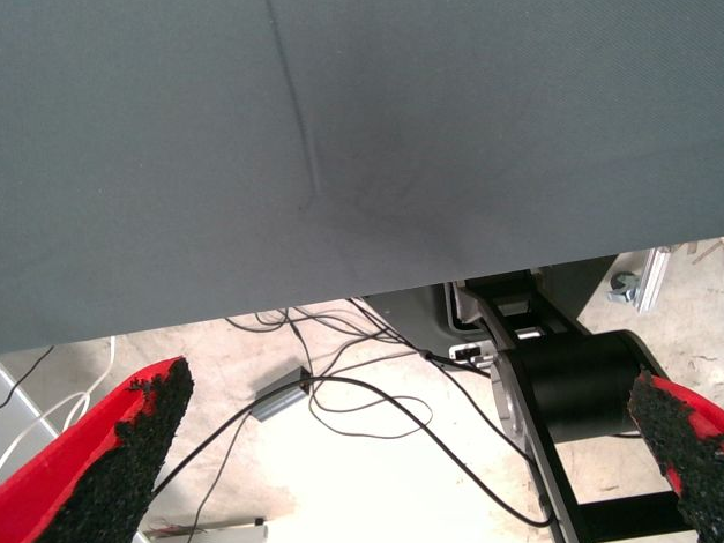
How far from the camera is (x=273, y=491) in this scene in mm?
1682

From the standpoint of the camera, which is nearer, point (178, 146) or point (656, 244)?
point (178, 146)

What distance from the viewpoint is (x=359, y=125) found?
0.232 metres

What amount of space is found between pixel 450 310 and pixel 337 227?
0.727 meters

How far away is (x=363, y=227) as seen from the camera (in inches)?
10.32

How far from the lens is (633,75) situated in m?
0.224

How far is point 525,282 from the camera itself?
80.0 cm

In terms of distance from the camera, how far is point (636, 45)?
21.8 centimetres

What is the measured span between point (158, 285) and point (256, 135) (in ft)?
0.373

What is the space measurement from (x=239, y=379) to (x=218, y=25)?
138.2cm

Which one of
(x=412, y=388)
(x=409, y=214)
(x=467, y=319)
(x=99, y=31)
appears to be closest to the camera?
(x=99, y=31)

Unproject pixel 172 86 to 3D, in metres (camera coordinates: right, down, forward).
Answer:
(-0.091, -0.089, 0.218)

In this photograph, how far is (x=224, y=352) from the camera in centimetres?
141.0

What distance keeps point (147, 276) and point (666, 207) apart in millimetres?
314

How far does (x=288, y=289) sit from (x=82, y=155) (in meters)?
0.130

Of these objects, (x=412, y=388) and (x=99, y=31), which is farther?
(x=412, y=388)

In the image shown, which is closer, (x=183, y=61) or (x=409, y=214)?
(x=183, y=61)

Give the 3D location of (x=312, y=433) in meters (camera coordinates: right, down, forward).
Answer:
(-0.167, 0.546, 1.512)

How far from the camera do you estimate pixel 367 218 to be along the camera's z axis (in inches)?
10.22

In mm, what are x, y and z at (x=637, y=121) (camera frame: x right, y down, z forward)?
(147, -80, 236)

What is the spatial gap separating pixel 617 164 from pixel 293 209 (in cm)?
18.3

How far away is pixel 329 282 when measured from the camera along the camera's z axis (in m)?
0.281

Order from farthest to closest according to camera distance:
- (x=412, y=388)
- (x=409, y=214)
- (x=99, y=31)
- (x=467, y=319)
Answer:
(x=412, y=388), (x=467, y=319), (x=409, y=214), (x=99, y=31)
